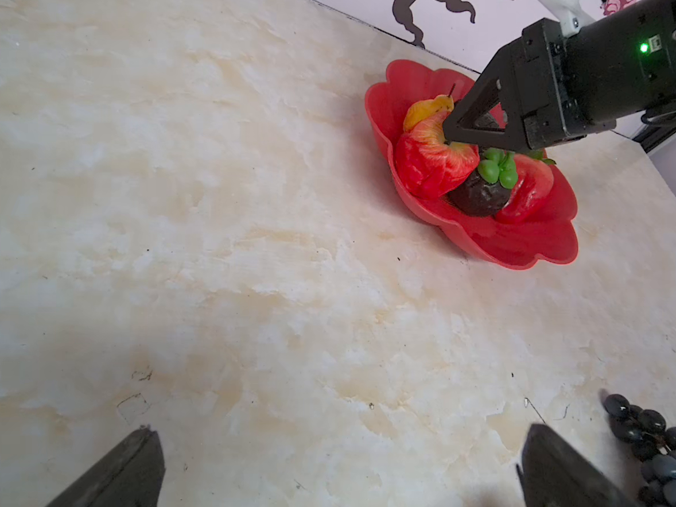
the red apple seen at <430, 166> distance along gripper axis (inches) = 10.2
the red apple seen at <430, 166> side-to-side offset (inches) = right by 3.2
